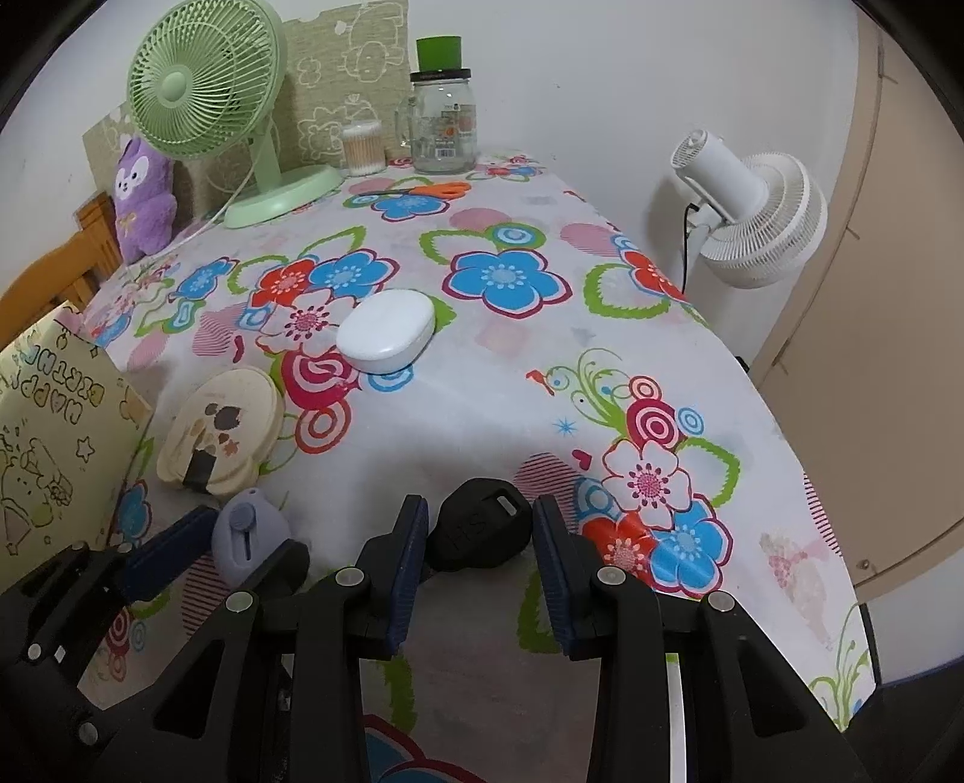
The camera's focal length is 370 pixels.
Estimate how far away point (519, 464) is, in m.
0.149
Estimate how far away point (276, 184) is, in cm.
36.6
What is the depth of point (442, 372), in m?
0.180
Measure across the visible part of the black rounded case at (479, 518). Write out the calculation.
Actual size: about 3.2 cm
Edge pixels: (479, 477), (479, 568)
Size in pixels = 568 - 477 = 91 px
